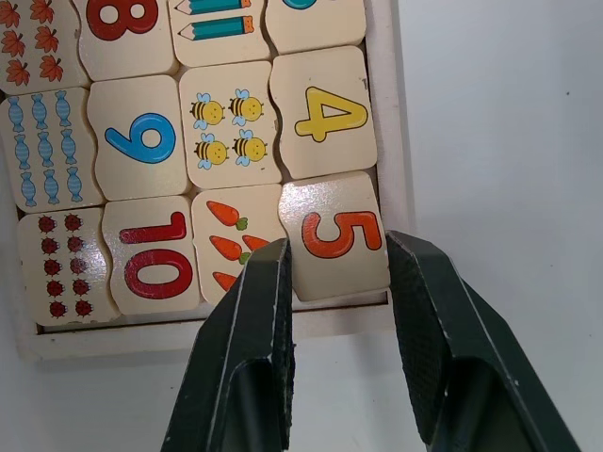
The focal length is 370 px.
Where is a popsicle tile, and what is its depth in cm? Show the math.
Position in the image: (135, 118)
Opposite edges: (129, 79), (145, 196)
Apparent size = √((145 − 129)² + (196 − 79)²) = 118 px
True size ≈ 3.5 cm
Distance = focal length × true size ÷ apparent size = 370 × 3.5 ÷ 118 = 11.0 cm
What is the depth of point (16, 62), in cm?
10.8
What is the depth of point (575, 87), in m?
0.110
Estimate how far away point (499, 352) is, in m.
0.060
